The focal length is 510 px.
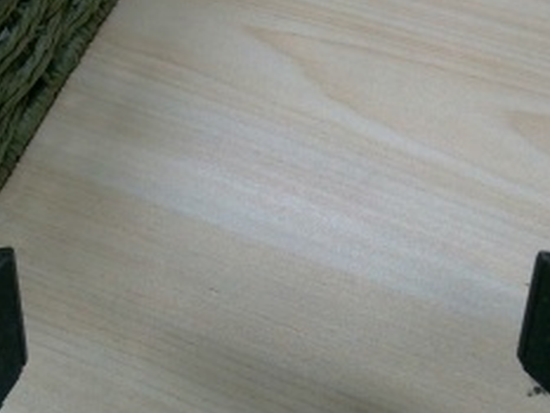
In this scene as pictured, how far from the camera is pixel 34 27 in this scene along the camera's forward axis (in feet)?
0.450

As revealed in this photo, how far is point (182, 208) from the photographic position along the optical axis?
0.148 m

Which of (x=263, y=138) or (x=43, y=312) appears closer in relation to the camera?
(x=43, y=312)

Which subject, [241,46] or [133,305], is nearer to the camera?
[133,305]

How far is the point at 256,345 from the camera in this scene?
0.134 metres

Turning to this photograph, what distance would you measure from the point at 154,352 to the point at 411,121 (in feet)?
0.335

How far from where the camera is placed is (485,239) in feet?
0.486

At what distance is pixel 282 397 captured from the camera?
0.129 m

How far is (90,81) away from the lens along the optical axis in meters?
0.165

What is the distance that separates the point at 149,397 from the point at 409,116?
4.39 inches

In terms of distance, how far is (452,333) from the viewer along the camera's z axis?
13.7 cm

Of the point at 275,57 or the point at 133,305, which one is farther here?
the point at 275,57

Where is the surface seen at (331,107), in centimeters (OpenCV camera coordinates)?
(1.7, -3.1, 16.4)

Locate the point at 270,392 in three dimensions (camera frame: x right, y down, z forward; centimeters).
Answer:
(-0.1, 4.8, 12.9)

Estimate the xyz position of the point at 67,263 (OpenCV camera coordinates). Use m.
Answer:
(-0.059, 0.016, 0.140)

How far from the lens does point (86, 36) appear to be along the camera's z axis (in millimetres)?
165

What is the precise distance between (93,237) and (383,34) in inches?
4.48

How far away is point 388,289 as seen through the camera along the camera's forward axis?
141mm

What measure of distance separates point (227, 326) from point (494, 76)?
0.114m

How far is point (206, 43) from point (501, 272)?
0.114 m

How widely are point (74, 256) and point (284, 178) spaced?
6.5 centimetres
